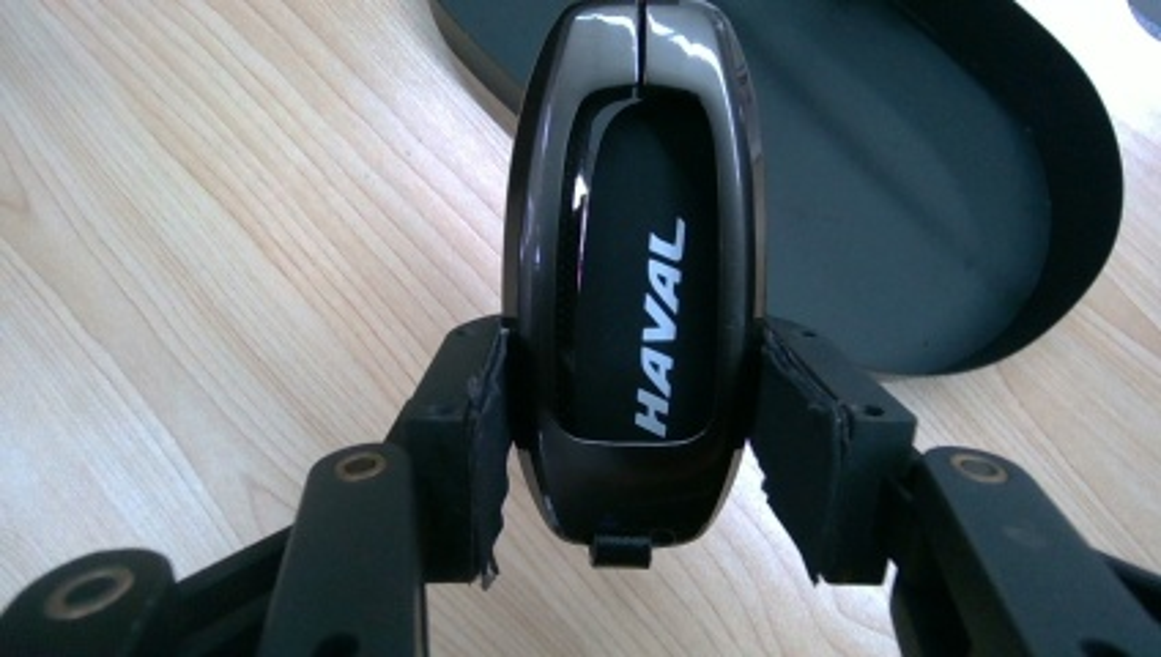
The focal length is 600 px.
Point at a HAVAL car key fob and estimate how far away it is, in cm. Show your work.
Position in the image: (631, 239)
Opposite edges: (505, 283), (759, 283)
Size in pixels = 759 - 505 = 254 px
Physical size: about 3.9 cm
Distance = focal length * physical size / size in pixels = 600 * 3.9 / 254 = 9.2 cm
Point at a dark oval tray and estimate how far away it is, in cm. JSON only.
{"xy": [940, 143], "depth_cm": 23.7}
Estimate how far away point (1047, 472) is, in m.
0.215
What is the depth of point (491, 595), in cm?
20.4
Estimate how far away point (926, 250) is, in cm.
22.9
